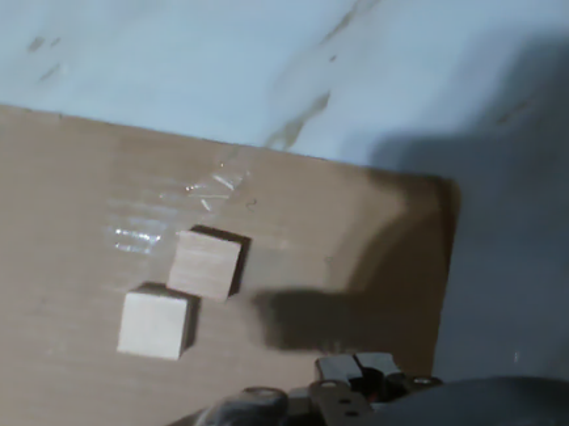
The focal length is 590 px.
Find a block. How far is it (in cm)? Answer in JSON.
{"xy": [205, 268], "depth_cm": 28.5}
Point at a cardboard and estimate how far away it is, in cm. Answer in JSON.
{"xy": [53, 198], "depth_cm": 31.7}
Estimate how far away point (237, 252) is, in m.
0.285
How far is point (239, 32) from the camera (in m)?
0.319
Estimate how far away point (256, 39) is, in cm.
31.9
